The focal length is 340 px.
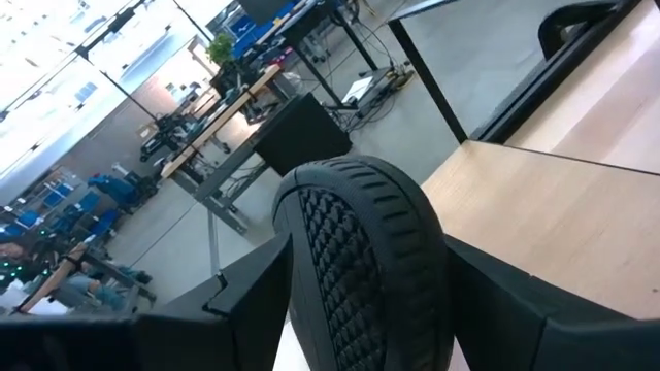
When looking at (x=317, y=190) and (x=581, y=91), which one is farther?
(x=581, y=91)

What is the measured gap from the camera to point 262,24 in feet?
9.03

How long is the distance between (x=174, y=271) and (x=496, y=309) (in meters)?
3.62

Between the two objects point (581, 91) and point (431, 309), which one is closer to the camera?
point (431, 309)

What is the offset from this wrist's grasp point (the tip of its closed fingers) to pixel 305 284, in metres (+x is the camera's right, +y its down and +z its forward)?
(-0.020, 0.014, 0.006)

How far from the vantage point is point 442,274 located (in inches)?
3.45

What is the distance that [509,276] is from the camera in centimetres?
7.3

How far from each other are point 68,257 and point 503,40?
148.30 inches

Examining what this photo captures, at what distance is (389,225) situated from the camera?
0.286ft

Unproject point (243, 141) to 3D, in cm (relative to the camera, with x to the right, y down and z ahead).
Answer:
(-70.0, -36.9, 262.5)

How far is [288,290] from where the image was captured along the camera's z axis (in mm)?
96

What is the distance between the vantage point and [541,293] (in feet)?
0.22

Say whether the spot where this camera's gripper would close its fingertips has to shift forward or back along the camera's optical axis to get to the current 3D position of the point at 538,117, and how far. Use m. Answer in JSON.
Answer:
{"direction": "forward", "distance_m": 0.249}

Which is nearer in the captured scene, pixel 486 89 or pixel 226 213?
pixel 486 89

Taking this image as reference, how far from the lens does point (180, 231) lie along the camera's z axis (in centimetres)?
404.2

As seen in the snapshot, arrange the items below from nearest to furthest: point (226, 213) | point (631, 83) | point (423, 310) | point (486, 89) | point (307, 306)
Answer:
point (423, 310) → point (307, 306) → point (631, 83) → point (486, 89) → point (226, 213)

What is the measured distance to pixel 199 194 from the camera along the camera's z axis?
2.64 metres

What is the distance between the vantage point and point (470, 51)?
105.63 inches

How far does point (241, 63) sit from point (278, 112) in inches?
28.53

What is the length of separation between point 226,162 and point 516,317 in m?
2.71

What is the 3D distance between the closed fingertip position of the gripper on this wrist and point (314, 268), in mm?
18

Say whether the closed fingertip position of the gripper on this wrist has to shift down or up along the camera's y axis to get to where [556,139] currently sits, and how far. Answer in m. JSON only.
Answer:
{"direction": "up", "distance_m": 0.067}

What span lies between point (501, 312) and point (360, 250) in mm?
38

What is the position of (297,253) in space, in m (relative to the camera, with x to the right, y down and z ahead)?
(-0.013, 0.023, 0.118)

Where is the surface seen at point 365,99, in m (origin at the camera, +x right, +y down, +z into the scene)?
(0.282, -0.774, 2.900)

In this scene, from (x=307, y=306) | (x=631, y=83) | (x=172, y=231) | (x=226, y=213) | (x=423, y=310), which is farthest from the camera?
(x=172, y=231)

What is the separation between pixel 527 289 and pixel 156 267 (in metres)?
4.21
